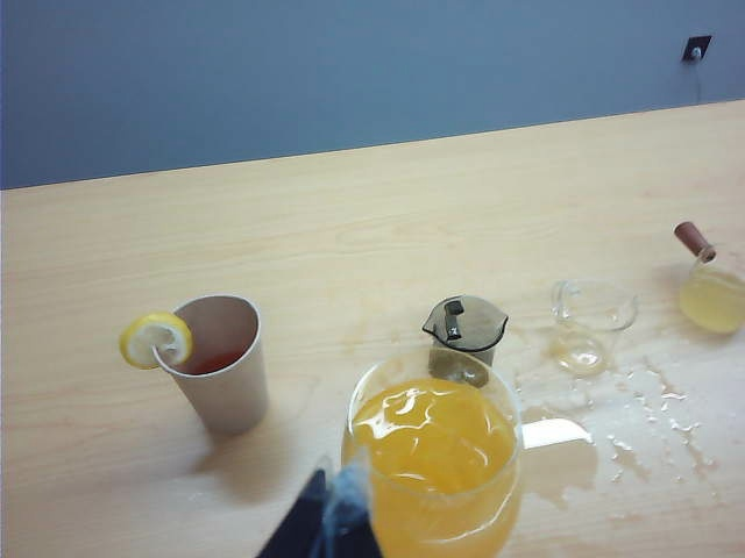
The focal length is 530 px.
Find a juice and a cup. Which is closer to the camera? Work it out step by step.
Juice: at (712, 295), depth ~ 48.0 cm
Cup: at (221, 378), depth ~ 35.4 cm
Compare the depths: 35.4 < 48.0
Closer: cup
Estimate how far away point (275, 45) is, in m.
1.616
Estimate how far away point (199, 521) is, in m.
0.371
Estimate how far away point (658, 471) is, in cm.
38.9
